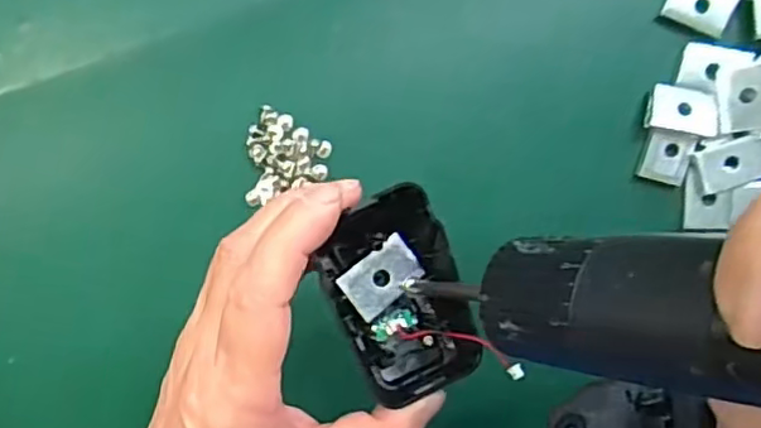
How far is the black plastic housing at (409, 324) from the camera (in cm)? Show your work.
Opposite edges: (359, 206), (447, 388)
True size ≈ 7.0 cm
Size in the image = √((447 − 359)² + (388 − 206)²) = 202 px
Focal length ≈ 740 px
Distance = focal length × true size ÷ size in the image = 740 × 7.0 ÷ 202 = 25.6 cm
